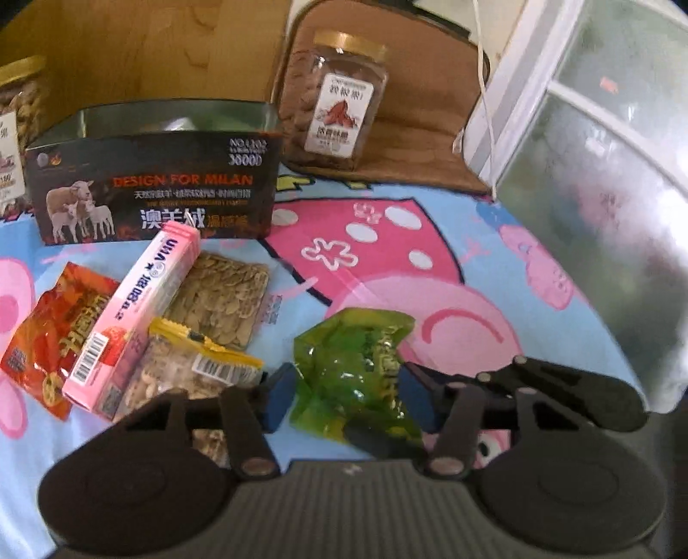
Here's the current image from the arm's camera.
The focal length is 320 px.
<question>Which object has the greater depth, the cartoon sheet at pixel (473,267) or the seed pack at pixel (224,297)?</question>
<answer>The cartoon sheet.</answer>
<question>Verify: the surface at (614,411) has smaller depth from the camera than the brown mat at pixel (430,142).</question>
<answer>Yes.</answer>
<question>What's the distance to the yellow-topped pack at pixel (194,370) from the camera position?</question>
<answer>13.1 cm.</answer>
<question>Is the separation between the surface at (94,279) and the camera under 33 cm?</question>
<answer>Yes.</answer>
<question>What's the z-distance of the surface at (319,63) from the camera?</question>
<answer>28.0 cm.</answer>
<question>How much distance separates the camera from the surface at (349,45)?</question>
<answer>27.2 cm.</answer>
